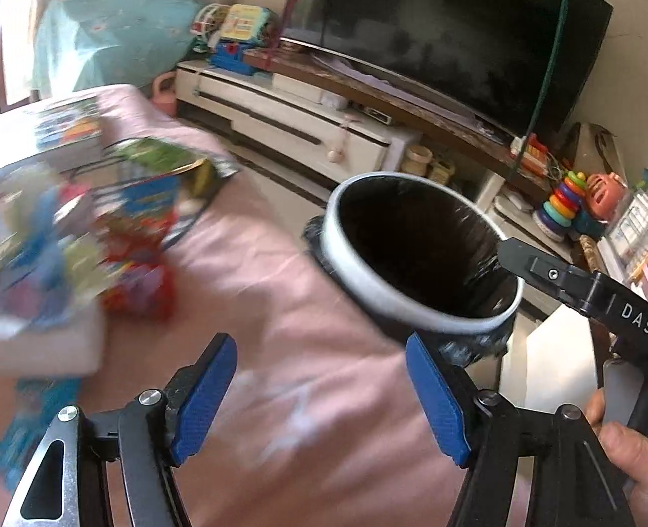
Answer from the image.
**Estimate the distance from the camera to the round bin at pixel [368, 289].**
Roughly 21.4 centimetres from the viewpoint.

**i need the depth for the pink-covered table at pixel [283, 328]**
19.4 centimetres or so.

**From pixel [76, 129], how far is the pink-covered table at pixel [283, 328]?**
Around 33.7 centimetres, point to point.

**How much farther into the scene does pixel [440, 91] lie than pixel [76, 129]?**
It's 69.9 centimetres farther away.

**How far away from the viewer does pixel [186, 150] sit?**
25.2 centimetres, roughly.

